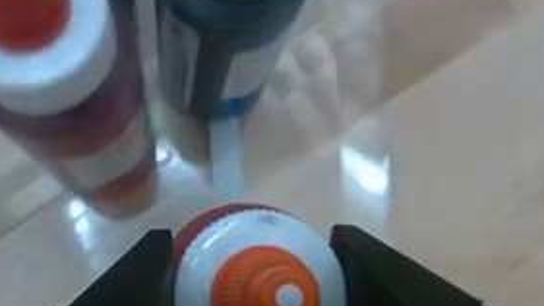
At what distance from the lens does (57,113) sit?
0.11 metres

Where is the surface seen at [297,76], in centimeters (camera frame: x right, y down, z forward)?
(0.8, -2.6, 21.2)

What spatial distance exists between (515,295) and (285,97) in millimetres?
96

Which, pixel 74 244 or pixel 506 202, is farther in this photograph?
pixel 506 202

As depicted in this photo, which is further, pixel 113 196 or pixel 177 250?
pixel 113 196

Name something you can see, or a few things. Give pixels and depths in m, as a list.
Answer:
- orange-capped bottle (252, 303): 0.089 m

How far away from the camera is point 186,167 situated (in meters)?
0.20

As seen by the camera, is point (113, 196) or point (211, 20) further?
point (113, 196)

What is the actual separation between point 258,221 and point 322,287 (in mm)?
14

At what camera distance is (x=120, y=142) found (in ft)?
0.45

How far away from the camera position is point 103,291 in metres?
0.08

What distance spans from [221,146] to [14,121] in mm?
99

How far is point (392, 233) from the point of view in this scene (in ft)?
0.68

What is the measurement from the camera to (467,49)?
8.80 inches

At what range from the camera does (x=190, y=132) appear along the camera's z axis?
20.2cm

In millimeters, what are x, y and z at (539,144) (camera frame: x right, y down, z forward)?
(88, -3, 220)

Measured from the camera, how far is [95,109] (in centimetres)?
11.5

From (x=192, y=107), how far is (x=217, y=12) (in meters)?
0.06
